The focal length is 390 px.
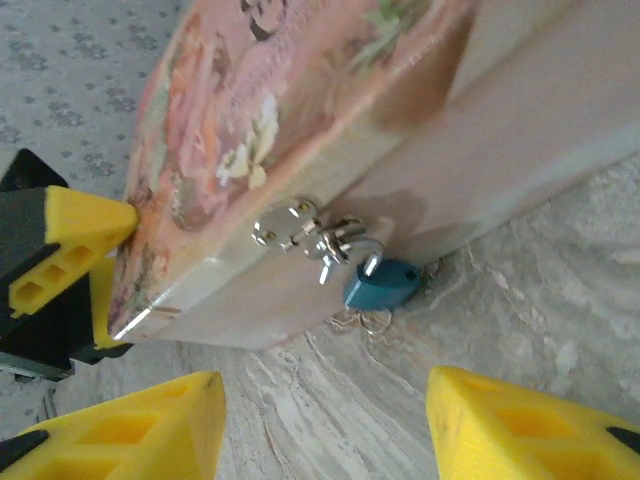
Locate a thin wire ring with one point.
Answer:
(366, 320)

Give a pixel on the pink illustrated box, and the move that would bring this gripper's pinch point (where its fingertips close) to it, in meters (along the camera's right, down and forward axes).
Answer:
(301, 90), offset (-0.006, -0.075, 0.010)

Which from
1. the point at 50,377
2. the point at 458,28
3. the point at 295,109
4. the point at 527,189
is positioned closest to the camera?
the point at 458,28

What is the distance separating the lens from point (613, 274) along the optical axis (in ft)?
0.38

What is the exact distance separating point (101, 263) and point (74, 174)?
1.577 ft

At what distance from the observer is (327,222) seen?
118 millimetres

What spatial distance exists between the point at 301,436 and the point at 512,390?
13.9 centimetres

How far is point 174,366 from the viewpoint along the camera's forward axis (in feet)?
1.01

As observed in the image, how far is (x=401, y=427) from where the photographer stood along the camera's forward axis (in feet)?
0.50

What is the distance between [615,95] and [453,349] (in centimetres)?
9.4

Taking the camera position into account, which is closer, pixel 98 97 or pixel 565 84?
pixel 565 84

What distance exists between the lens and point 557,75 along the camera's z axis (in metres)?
0.09

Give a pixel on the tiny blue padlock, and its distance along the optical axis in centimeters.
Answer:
(383,285), 14.1 centimeters

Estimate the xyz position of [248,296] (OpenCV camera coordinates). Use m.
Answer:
(-0.028, 0.022, 0.153)

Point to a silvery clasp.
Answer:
(310,232)

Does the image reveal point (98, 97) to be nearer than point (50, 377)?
No

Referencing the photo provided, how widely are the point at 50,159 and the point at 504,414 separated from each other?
710mm

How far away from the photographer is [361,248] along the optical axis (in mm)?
127

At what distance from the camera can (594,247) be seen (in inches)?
4.72

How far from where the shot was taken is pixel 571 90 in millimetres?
92

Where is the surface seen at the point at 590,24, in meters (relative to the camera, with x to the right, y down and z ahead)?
(0.054, -0.043, 0.077)
